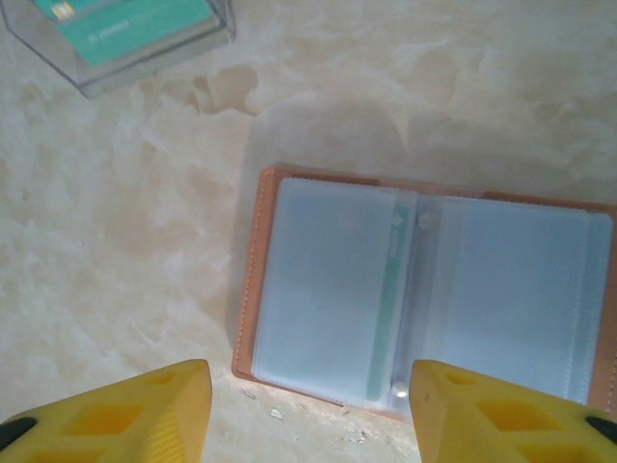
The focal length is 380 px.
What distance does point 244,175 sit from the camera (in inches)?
7.73

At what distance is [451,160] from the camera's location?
16.6 centimetres

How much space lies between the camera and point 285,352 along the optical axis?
0.176 meters

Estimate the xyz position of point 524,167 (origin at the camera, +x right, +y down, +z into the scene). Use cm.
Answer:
(9.0, -2.8, 15.7)

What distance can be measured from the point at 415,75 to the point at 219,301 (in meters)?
0.146

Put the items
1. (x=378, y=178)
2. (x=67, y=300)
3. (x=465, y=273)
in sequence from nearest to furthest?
(x=465, y=273), (x=378, y=178), (x=67, y=300)

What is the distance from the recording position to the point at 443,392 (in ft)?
0.239

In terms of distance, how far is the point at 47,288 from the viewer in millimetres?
234

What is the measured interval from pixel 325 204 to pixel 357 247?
0.024 meters

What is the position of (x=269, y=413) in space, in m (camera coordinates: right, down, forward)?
(-0.019, 0.087, 0.186)

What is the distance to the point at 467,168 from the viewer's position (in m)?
0.164

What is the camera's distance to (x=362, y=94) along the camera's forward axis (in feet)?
0.589

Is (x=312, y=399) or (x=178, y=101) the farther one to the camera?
(x=178, y=101)

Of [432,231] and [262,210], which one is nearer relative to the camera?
[432,231]

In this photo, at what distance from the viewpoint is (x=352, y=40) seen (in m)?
0.182

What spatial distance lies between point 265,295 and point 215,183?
0.218 feet

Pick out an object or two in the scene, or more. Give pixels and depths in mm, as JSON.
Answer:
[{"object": "teal strip", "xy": [386, 300], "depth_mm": 163}, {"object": "card holder", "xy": [424, 290], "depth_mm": 158}]

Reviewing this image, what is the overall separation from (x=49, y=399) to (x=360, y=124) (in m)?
0.243
